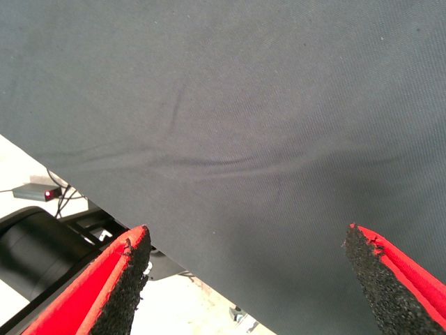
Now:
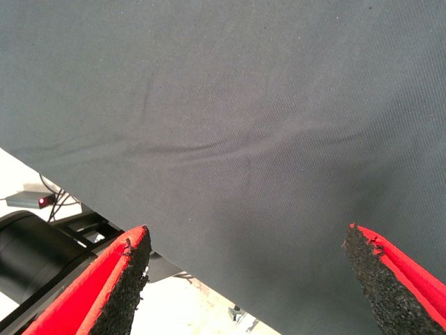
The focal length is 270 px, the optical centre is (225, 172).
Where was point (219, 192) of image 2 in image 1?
[246, 207]
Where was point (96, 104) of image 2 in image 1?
[124, 113]
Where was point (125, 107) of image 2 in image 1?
[154, 117]
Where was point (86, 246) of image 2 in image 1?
[94, 244]
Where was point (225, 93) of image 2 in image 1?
[259, 109]
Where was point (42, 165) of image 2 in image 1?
[65, 170]
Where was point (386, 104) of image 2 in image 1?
[427, 128]
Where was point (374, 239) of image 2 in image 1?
on the gripper
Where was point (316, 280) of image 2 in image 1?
[341, 301]
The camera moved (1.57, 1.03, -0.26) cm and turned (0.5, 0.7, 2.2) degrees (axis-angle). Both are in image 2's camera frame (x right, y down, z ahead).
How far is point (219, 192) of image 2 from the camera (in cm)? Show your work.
Match in image 1: (246, 207)
Lens distortion: small
Without the rotation = (246, 207) rotated by (-0.5, -0.7, -2.2) degrees = (244, 209)
Shift in x = 244 − 219 = 25 px
Pixels from centre = 244 − 225 = 19 px
Depth = (focal length × move right − pixels from centre × move ahead) / shift = (270 × 1.57 − 19 × (-0.26)) / 25 = (423.9 − (-4.94)) / 25 = 428.84 / 25 = 17.2 cm
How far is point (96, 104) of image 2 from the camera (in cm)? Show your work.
Match in image 1: (124, 113)
Lens distortion: small
Without the rotation = (124, 113) rotated by (-0.5, -0.7, -2.2) degrees = (118, 119)
Shift in x = 118 − 96 = 22 px
Pixels from centre = 118 − 225 = -107 px
Depth = (focal length × move right − pixels from centre × move ahead) / shift = (270 × 1.57 − (-107) × (-0.26)) / 22 = (423.9 − 27.82) / 22 = 396.08 / 22 = 18.0 cm
